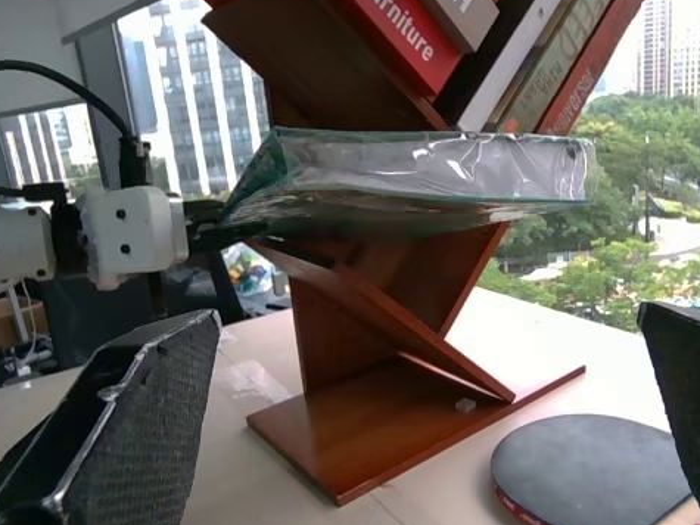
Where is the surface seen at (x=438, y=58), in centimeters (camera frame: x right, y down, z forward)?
(5.3, -12.2, 34.4)

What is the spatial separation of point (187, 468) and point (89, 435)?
0.026 m

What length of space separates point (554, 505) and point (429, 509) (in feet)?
0.271

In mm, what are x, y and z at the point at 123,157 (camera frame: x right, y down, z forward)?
(-138, -65, 358)

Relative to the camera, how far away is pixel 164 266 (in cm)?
35.6

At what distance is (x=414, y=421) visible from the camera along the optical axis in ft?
1.598

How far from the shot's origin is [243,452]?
0.485 metres

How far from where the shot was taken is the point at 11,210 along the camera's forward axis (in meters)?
0.358

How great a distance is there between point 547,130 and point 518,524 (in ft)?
0.857

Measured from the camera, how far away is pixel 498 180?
0.275m

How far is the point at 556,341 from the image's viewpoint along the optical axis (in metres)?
0.626

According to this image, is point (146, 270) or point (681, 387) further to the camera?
point (146, 270)

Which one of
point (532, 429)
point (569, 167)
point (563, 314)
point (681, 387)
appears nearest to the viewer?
point (681, 387)

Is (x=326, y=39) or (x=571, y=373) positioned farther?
(x=571, y=373)

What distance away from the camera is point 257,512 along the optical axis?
41.4 cm

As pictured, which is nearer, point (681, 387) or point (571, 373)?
point (681, 387)

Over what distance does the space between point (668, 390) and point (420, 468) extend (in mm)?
368

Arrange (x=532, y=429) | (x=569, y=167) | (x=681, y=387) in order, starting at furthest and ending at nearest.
(x=532, y=429), (x=569, y=167), (x=681, y=387)

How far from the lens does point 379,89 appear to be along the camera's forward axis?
353 mm

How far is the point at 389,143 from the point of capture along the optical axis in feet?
0.828

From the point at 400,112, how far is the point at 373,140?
118 millimetres

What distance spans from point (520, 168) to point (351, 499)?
0.261 m

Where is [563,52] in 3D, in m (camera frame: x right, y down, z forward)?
(0.150, -0.147, 0.396)
